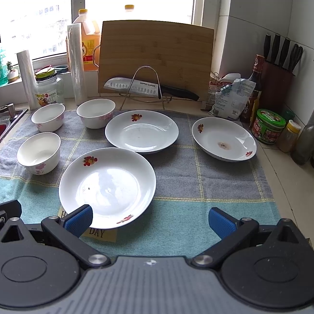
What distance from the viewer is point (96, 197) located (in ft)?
1.06

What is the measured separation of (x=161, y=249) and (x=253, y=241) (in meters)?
0.22

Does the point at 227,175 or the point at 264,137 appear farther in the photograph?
the point at 264,137

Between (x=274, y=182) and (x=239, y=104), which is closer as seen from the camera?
(x=274, y=182)

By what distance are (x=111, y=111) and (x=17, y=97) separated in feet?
1.85

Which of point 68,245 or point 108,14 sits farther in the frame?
point 108,14

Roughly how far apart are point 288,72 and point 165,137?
1.584ft

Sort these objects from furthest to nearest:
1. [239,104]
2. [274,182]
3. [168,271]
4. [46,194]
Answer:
1. [239,104]
2. [274,182]
3. [46,194]
4. [168,271]

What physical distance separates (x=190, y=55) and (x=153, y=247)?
53.0cm

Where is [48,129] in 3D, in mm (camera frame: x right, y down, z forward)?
(-310, -84, 447)

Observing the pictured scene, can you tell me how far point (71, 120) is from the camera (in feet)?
1.69

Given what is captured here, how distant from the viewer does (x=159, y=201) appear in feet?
1.09

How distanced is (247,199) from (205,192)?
0.10 meters

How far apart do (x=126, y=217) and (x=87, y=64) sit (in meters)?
0.55

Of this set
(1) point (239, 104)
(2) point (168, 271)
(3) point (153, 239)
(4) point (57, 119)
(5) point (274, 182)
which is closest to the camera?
(2) point (168, 271)

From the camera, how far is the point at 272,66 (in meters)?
0.45

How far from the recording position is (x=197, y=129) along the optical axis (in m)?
0.48

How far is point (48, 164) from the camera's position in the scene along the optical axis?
333 millimetres

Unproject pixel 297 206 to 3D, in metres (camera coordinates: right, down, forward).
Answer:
(0.346, 0.117, 0.334)

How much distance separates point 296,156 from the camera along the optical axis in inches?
17.75

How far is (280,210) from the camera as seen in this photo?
327mm

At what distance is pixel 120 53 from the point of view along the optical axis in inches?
19.55

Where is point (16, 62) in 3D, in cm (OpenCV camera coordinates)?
(-67.1, -47.1, 58.8)
